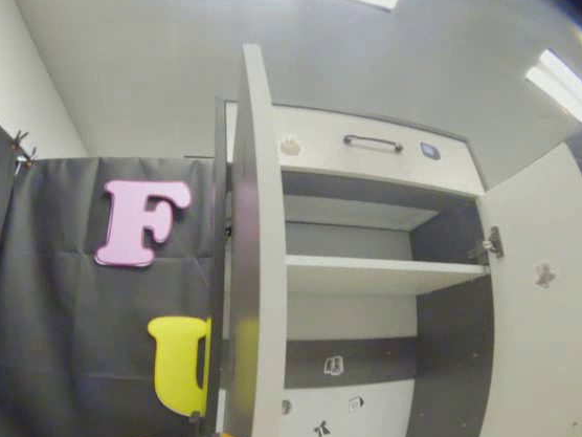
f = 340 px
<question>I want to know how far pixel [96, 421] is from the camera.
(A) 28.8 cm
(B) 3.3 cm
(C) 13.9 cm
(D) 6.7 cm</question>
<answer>(A) 28.8 cm</answer>
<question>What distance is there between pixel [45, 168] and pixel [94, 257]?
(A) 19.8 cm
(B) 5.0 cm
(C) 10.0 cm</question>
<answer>(A) 19.8 cm</answer>
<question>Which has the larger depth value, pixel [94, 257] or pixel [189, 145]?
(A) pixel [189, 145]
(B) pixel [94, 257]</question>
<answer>(A) pixel [189, 145]</answer>
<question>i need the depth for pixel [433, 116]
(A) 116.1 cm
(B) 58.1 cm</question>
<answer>(A) 116.1 cm</answer>
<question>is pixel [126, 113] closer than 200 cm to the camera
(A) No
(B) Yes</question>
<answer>(B) Yes</answer>
